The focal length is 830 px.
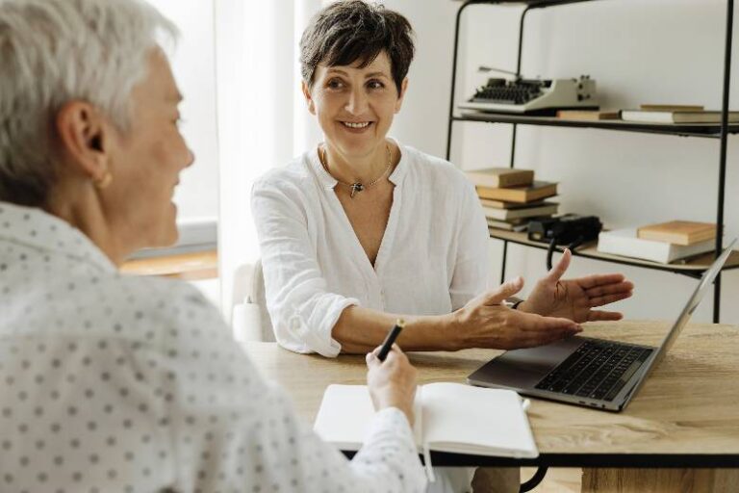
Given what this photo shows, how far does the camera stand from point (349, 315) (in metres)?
1.53

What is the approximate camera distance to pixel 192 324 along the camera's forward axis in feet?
2.44

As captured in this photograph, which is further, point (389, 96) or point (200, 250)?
point (200, 250)

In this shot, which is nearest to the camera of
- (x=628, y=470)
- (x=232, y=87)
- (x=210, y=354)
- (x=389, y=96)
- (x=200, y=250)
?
(x=210, y=354)

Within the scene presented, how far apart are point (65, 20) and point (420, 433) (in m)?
0.71

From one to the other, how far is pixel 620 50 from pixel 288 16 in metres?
1.17

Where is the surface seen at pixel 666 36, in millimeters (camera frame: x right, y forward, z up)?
(991, 2779, 702)

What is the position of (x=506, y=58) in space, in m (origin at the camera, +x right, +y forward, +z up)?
(0.55, 3.32, 0.75)

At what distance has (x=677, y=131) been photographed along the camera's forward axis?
7.90 feet

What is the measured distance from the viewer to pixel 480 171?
2982 millimetres

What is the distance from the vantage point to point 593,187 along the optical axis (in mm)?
3066

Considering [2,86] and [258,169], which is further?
[258,169]

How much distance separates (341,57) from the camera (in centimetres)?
181

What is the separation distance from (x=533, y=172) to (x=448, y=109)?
0.46 meters

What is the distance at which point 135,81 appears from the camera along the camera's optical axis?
2.63ft

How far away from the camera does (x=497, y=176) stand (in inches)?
114

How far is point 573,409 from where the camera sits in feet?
4.20

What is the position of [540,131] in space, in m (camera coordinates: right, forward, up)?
(0.66, 3.21, 0.44)

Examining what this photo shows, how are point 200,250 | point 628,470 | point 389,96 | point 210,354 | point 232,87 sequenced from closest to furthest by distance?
point 210,354, point 628,470, point 389,96, point 232,87, point 200,250

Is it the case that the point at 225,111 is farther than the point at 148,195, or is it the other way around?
the point at 225,111

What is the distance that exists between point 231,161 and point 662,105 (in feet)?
4.80

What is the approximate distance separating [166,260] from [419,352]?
2.66m

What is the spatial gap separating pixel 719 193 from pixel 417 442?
1609mm
